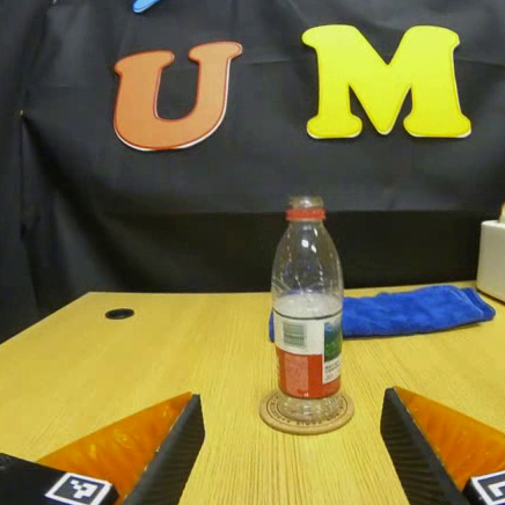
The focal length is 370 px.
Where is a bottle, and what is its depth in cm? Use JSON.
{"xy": [307, 264], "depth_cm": 26.2}
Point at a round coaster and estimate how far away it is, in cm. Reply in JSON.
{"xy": [282, 423], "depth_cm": 28.9}
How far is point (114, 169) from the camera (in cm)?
68.7
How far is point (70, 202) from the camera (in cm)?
71.3
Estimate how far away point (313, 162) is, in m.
0.67
